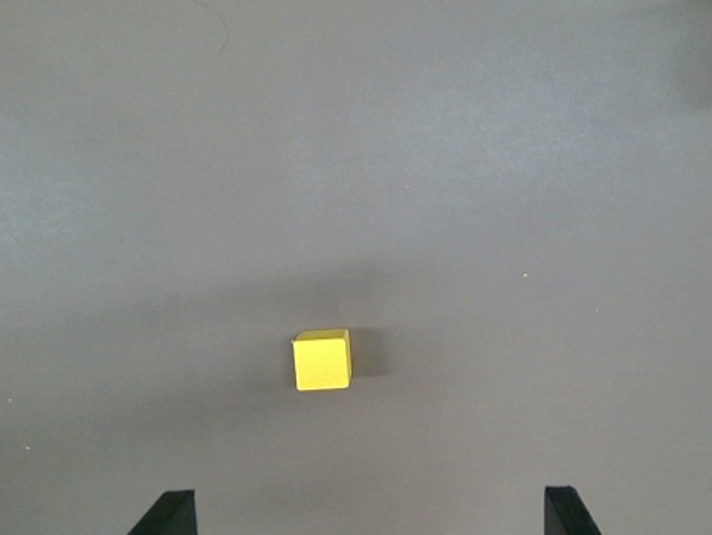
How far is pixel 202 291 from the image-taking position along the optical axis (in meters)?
0.618

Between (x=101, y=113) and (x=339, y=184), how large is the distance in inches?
9.57

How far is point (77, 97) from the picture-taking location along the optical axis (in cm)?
60.5

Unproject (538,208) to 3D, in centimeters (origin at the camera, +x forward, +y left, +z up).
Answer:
(56.9, -17.9, 5.8)

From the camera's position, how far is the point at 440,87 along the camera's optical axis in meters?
0.565

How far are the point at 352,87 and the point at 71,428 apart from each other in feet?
1.522

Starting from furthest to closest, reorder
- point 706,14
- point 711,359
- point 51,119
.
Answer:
point 51,119, point 711,359, point 706,14

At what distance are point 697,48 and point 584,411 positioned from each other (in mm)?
372

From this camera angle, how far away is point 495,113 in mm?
562

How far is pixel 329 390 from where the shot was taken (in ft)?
2.025

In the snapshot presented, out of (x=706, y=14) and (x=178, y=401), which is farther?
(x=178, y=401)

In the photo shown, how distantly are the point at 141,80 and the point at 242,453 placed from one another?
0.391 meters

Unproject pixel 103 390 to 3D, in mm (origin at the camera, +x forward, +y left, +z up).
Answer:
(643, 265, -130)

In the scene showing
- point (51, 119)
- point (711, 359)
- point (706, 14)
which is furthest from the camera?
point (51, 119)

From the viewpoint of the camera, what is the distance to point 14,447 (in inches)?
26.08

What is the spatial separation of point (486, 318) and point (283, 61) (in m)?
0.319

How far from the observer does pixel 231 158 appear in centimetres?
59.6

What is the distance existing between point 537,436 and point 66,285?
1.675 ft

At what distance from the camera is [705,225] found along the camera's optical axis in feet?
1.812

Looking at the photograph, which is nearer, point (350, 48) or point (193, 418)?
point (350, 48)

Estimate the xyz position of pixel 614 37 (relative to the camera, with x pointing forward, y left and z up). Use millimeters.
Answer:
(540, -244, 217)

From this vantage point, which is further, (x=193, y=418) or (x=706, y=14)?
(x=193, y=418)

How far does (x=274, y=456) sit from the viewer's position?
24.91 inches
